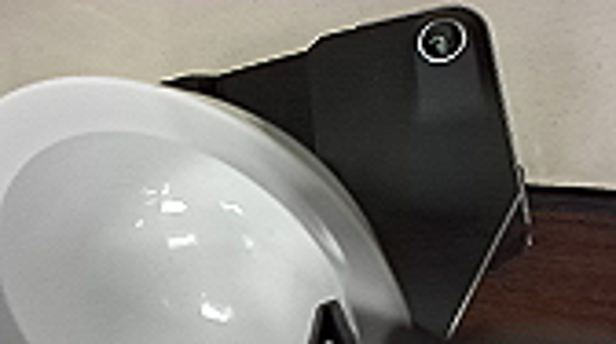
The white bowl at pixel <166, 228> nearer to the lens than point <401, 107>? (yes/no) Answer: Yes
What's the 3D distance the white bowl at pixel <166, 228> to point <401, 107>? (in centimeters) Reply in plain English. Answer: Measured point to point, the white bowl at pixel <166, 228> and point <401, 107> are 32.2 centimeters apart.
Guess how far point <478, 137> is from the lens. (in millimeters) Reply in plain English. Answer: The camera is separated from point <478, 137> by 371 millimeters.
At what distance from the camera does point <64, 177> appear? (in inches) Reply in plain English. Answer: The camera sees point <64, 177> at a depth of 5.8 inches.
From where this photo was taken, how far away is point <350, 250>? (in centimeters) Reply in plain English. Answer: Seen from the camera, point <350, 250> lies at a depth of 12.8 centimeters.
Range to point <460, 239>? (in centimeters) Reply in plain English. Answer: Point <460, 239> has a depth from the camera of 35.5 centimeters.
